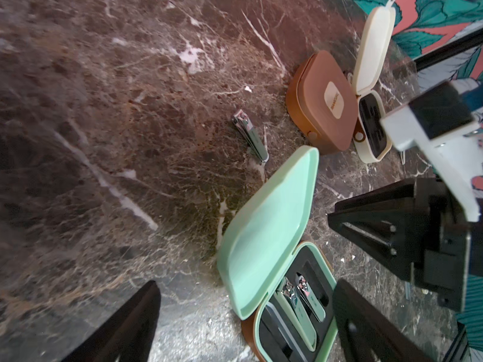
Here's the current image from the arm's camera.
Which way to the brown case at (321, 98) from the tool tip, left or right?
right

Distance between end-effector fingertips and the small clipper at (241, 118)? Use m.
0.144 m

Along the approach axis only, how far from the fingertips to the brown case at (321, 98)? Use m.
0.200 m

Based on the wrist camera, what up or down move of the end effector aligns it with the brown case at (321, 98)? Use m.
up 0.055 m

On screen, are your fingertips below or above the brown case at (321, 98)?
below

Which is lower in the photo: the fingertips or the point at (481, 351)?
the point at (481, 351)

